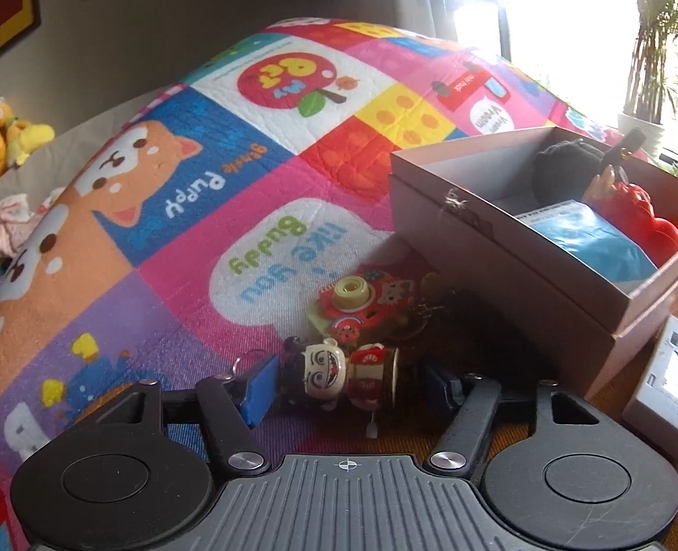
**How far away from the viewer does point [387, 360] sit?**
13.3 cm

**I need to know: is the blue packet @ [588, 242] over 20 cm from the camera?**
no

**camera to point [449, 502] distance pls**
4.8 cm

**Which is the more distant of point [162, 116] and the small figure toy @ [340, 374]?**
point [162, 116]

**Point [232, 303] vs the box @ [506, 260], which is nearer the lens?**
the box @ [506, 260]

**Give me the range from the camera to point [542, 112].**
45.9 cm

